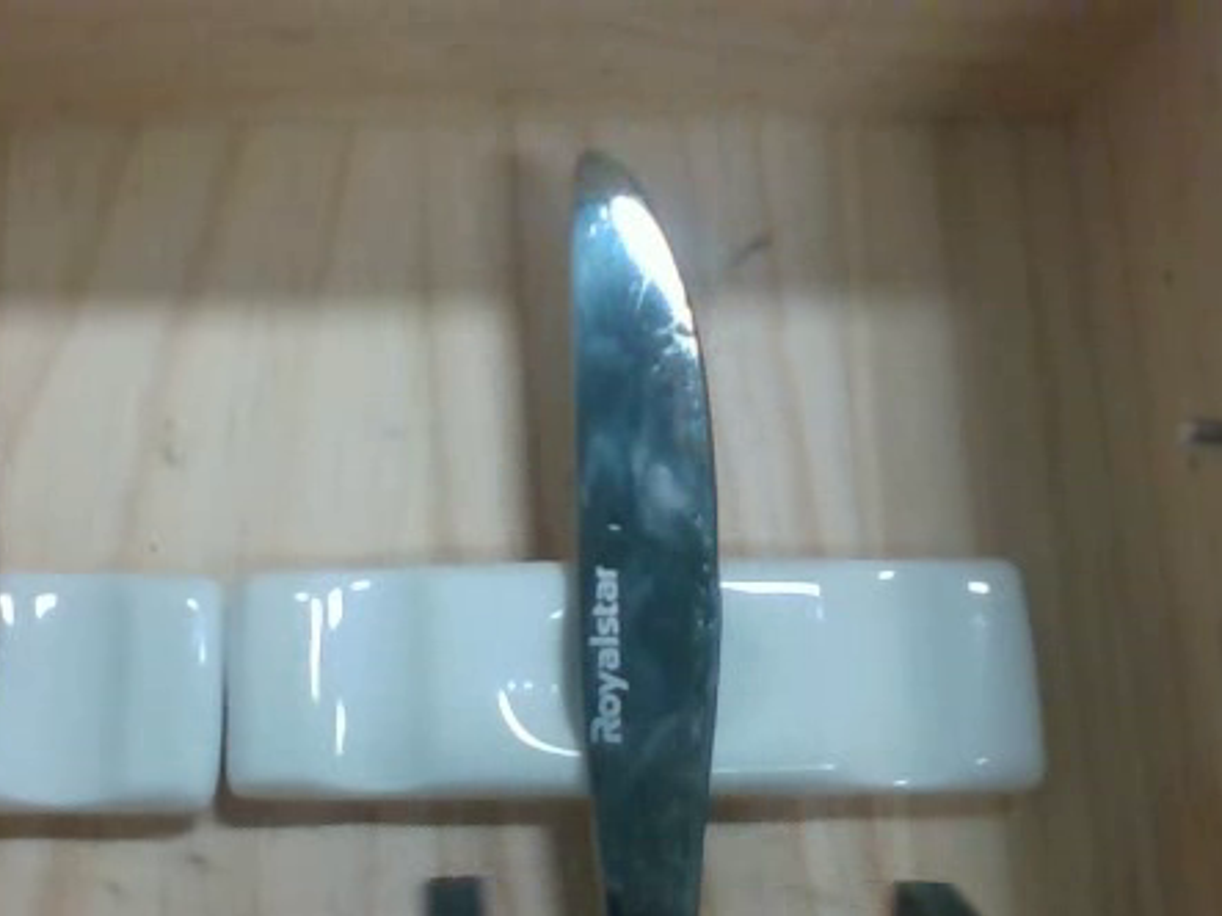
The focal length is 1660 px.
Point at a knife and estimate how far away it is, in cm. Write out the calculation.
Pixel: (644, 635)
Endpoints: (579, 684), (717, 681)
Apparent size = √((717 - 579)² + (684 - 681)²) = 138 px
Physical size ≈ 1.8 cm
Distance = focal length · physical size / apparent size = 1660 · 1.8 / 138 = 21.7 cm
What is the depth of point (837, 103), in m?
0.247
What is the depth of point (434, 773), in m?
0.221
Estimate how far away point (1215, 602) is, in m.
0.218
